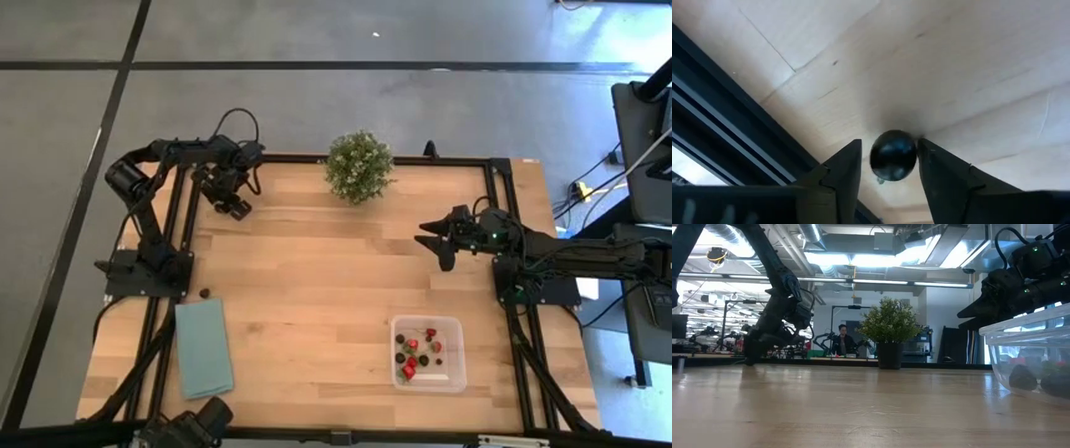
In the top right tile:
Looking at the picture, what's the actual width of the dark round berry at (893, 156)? I'd say 2.2 cm.
